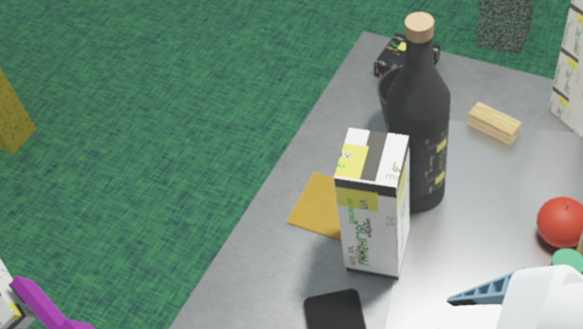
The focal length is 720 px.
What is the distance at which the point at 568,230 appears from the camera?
861 millimetres

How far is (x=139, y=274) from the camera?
2.08 metres

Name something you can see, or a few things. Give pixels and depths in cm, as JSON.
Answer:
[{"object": "block", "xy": [494, 123], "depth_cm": 101.1}]

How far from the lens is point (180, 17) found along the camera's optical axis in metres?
2.78

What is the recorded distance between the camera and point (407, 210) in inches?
35.03

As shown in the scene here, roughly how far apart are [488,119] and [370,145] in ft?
0.99

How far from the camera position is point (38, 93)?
8.554 feet

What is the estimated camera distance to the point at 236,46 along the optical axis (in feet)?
8.65

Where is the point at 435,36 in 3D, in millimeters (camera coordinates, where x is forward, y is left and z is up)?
(2541, -516, 458)

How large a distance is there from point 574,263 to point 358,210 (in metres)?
0.24

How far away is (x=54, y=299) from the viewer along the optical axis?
6.762 feet

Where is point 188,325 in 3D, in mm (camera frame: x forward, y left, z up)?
(905, 127, -199)

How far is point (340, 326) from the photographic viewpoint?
86.8 centimetres
